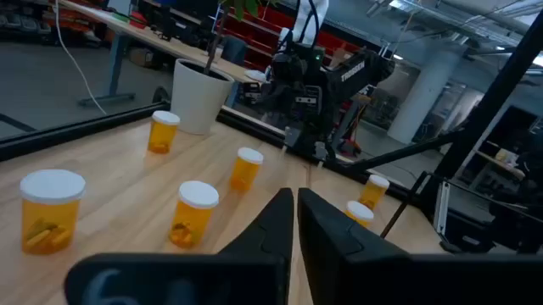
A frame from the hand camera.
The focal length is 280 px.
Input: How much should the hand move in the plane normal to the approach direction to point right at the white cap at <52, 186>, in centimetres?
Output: 20.2 centimetres to the left / 5.1 centimetres down
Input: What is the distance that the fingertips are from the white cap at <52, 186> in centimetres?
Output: roughly 23.7 centimetres
